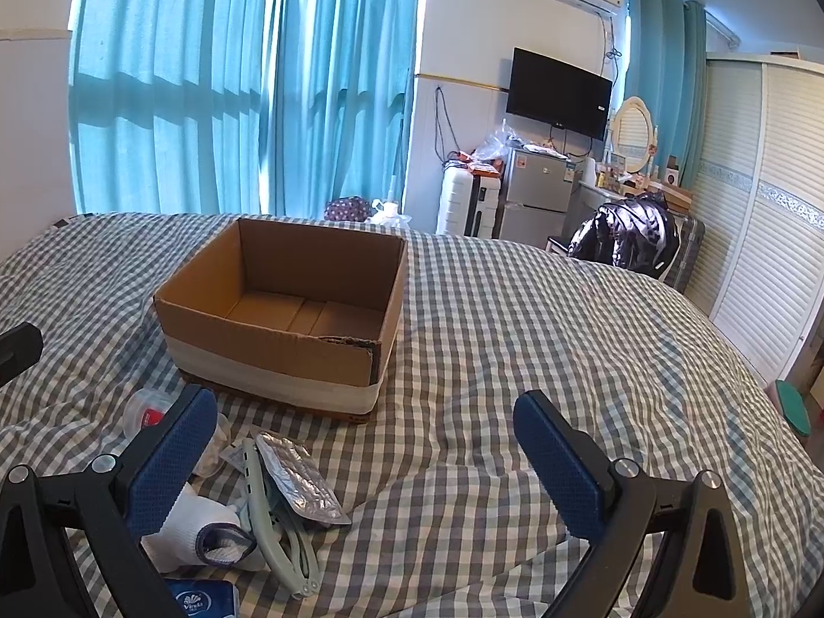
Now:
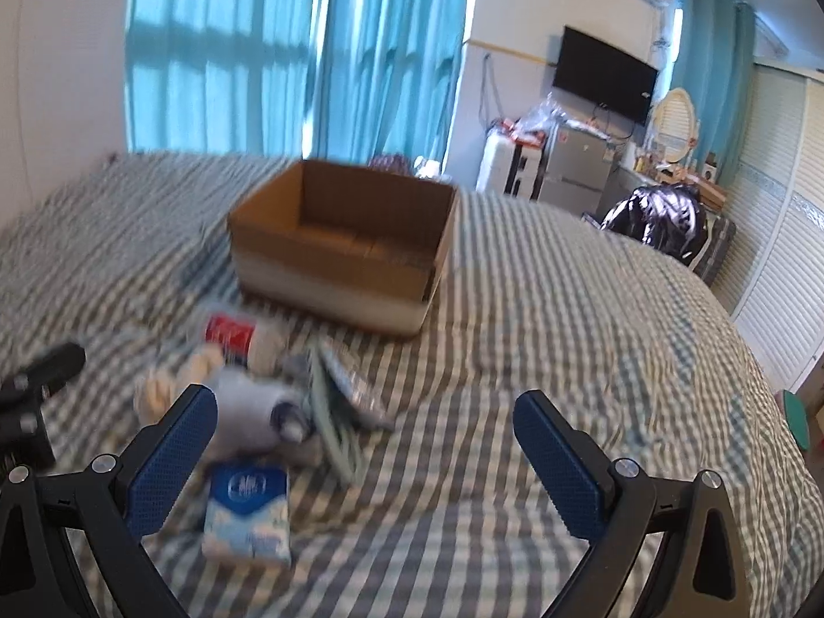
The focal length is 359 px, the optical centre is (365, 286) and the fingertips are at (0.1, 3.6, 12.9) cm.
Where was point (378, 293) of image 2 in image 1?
[320, 376]
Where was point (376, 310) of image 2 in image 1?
[321, 394]
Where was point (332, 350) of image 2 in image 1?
[272, 447]
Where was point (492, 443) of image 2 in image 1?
[463, 531]
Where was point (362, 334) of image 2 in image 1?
[311, 418]
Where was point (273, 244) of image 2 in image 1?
[203, 327]
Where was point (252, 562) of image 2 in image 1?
out of view
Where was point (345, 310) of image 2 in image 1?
[288, 395]
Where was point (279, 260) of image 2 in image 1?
[209, 345]
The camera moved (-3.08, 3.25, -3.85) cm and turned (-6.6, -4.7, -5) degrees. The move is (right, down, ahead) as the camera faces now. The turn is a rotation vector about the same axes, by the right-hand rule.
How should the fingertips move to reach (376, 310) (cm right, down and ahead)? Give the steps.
Match in image 1: (321, 394)
Lens distortion: too large to triangulate
Depth by eye ≈ 34.9 cm
Right of the camera = (x − centre x) × depth ÷ focal length = (376 − 365) × 34.9 ÷ 359 = 1.1 cm
Down from the camera = (y − centre y) × depth ÷ focal length = (310 − 286) × 34.9 ÷ 359 = 2.3 cm
Offset = (right, down, depth) − fingertips = (1.1, 2.3, 34.9) − (0.1, 3.6, 12.9) = (1.0, -1.3, 22.0) cm
Is that point where the fingertips would close? no
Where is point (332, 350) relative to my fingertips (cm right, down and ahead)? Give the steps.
Match in image 1: (272, 447)
Lens distortion: too large to triangulate
Depth by eye ≈ 30.4 cm
Right of the camera = (x − centre x) × depth ÷ focal length = (332 − 365) × 30.4 ÷ 359 = -2.8 cm
Down from the camera = (y − centre y) × depth ÷ focal length = (350 − 286) × 30.4 ÷ 359 = 5.4 cm
Offset = (right, down, depth) − fingertips = (-2.8, 5.4, 30.4) − (0.1, 3.6, 12.9) = (-2.9, 1.8, 17.5) cm
Is that point where the fingertips would close? no
